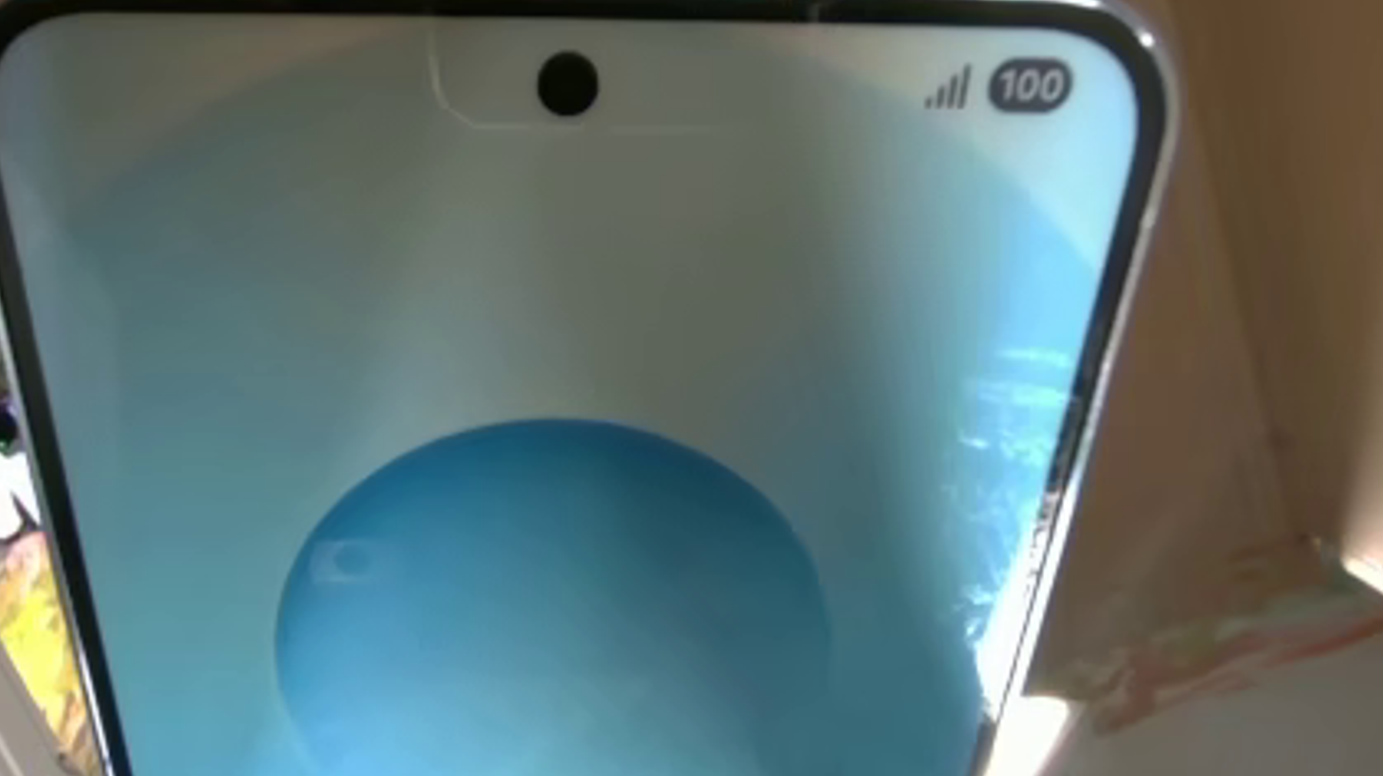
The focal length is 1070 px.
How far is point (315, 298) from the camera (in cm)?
6.6
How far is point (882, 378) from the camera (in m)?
0.069
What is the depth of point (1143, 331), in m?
0.886
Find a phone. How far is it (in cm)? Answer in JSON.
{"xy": [559, 295], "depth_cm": 6.6}
